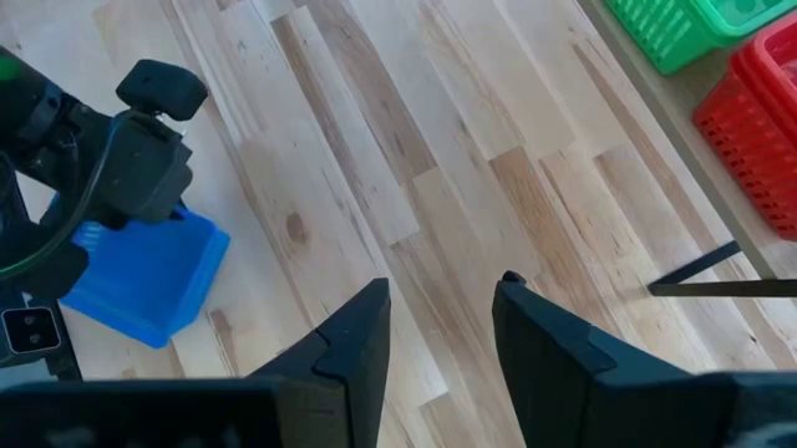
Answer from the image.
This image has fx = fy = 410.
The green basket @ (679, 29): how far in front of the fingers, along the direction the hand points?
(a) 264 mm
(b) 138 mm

(b)

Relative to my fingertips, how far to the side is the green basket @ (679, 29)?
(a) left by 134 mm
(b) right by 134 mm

(b)

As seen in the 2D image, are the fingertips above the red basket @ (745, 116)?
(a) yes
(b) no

(b)

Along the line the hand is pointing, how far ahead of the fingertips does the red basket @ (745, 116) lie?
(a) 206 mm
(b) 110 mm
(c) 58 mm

(b)

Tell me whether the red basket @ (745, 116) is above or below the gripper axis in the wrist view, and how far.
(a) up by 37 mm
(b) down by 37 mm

(a)

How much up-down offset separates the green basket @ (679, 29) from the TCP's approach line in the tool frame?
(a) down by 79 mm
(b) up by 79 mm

(b)

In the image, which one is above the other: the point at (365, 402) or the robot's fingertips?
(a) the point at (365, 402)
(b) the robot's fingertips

(b)

